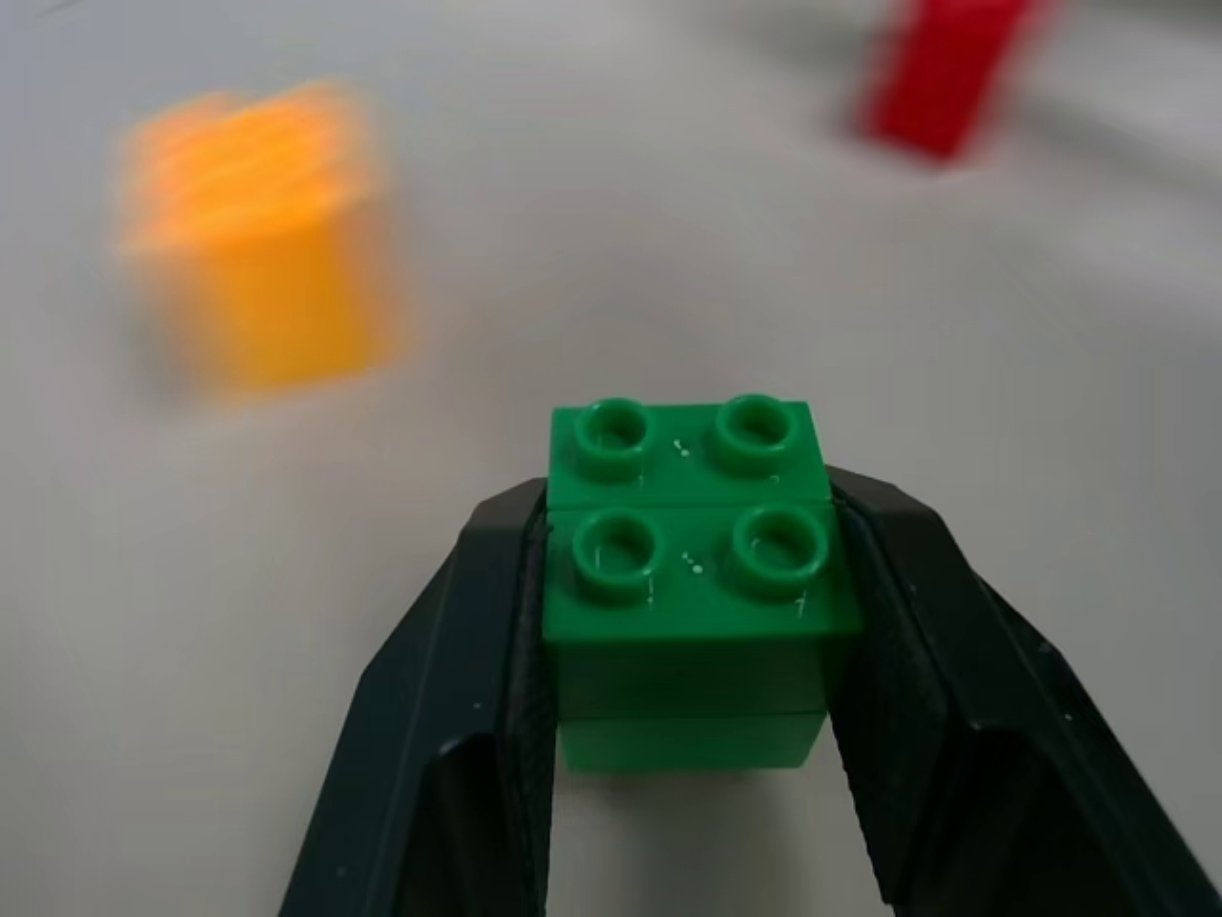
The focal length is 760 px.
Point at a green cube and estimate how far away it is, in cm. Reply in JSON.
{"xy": [692, 585], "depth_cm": 7.6}
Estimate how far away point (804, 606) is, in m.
0.075
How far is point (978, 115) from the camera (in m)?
0.188
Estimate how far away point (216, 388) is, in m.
0.139
